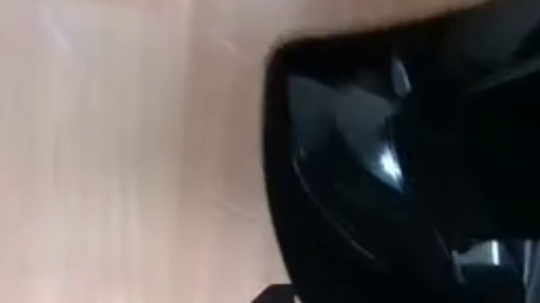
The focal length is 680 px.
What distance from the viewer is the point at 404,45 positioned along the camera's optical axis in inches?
3.95

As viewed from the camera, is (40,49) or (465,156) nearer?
(465,156)

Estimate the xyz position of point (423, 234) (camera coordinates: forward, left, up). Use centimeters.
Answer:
(9.9, -2.3, -1.2)

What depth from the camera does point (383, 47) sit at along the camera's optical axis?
101mm

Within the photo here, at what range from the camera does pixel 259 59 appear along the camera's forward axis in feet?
0.366

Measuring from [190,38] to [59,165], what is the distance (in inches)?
1.29

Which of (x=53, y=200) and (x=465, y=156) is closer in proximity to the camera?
(x=465, y=156)

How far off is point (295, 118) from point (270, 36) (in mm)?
15

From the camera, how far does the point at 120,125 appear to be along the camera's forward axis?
118mm

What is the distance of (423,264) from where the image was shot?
0.099 meters

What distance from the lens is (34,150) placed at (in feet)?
0.400

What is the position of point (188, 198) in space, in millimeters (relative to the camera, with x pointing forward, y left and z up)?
(120, 14, -8)

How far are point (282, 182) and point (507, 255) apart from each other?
3.5 centimetres

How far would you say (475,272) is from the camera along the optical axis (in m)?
0.098

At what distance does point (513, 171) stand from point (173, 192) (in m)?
0.057

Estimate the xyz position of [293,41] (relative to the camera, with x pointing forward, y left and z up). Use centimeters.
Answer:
(11.0, -0.4, 1.7)

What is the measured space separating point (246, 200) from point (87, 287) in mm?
35

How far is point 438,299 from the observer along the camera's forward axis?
0.099 metres

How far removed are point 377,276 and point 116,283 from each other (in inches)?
2.02

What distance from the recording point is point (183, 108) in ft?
0.381
